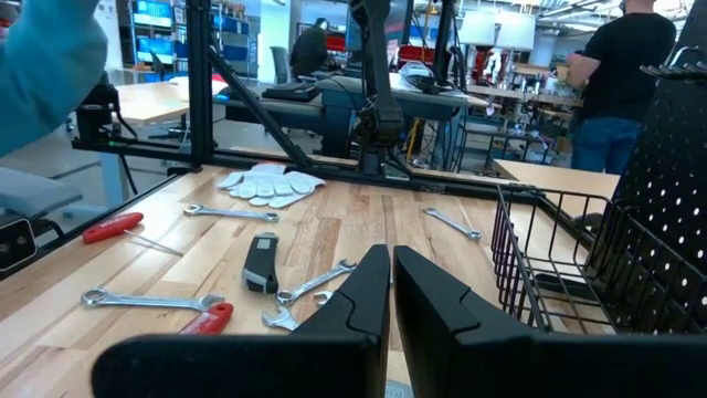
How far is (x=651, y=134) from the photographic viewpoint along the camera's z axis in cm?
39.4

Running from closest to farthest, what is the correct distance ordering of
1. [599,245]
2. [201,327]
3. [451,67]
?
[201,327] → [599,245] → [451,67]

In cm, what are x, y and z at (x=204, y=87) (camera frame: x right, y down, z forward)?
(-30.4, -22.7, 70.7)

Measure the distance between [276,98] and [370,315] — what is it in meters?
1.19

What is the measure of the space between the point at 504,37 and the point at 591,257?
2.35 metres

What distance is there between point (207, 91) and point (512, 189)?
668 millimetres

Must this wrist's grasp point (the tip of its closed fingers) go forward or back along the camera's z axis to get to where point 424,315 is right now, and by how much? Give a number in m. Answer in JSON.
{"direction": "back", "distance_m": 0.037}

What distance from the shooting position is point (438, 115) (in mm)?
1095

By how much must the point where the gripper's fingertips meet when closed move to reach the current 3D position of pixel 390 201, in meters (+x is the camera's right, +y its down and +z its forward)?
(0.051, -0.020, 0.567)

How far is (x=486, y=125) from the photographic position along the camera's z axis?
2863 millimetres

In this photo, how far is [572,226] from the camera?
637 millimetres

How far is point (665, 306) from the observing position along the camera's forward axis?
34.2cm

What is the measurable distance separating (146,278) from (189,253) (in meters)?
0.06

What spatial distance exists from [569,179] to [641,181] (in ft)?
2.60

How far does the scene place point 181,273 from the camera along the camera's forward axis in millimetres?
394

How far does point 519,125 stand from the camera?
2.91 metres

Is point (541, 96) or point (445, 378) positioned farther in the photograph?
point (541, 96)

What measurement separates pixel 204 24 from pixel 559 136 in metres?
3.14

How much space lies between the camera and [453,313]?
0.07 meters

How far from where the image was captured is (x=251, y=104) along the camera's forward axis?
708mm

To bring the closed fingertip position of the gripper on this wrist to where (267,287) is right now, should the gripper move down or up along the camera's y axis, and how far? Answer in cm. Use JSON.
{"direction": "down", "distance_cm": 6.9}

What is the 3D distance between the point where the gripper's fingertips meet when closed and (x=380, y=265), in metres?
0.02

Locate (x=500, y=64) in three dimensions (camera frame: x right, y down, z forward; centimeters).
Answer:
(105.3, -101.3, 261.9)

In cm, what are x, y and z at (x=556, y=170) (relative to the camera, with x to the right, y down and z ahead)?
(68.0, -10.8, 121.9)

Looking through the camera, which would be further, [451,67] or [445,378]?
[451,67]

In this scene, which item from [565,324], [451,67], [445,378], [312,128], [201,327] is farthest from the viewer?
[451,67]
